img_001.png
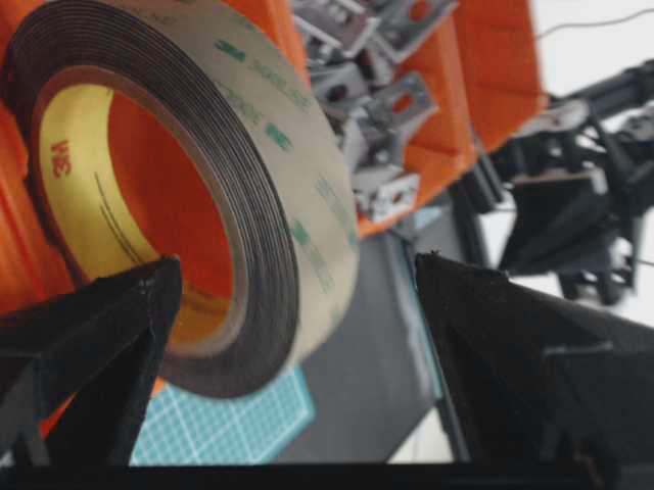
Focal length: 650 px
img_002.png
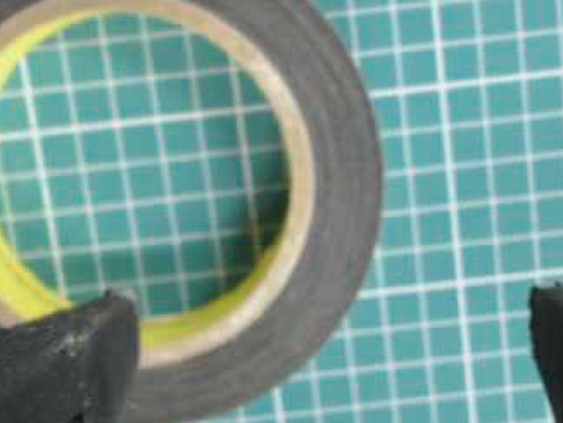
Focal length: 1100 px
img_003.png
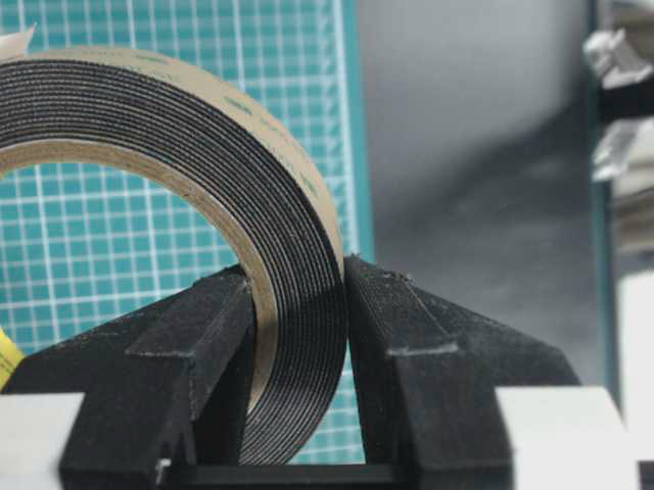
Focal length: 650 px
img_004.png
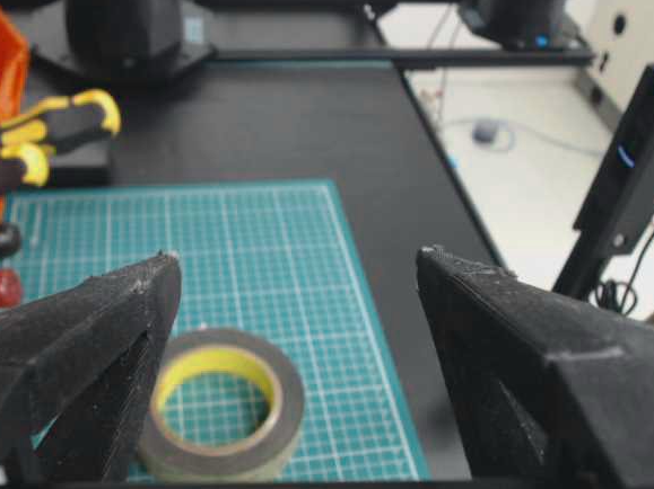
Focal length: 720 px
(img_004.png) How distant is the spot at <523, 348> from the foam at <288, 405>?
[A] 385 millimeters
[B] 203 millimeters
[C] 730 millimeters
[A]
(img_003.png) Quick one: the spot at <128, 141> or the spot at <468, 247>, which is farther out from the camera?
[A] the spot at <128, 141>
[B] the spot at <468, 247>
[B]
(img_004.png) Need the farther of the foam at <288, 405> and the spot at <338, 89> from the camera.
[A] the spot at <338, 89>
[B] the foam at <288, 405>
[A]
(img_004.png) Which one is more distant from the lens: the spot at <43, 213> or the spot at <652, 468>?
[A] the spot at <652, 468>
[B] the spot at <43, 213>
[B]
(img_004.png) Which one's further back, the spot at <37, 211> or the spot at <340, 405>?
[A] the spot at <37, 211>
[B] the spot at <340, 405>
[A]
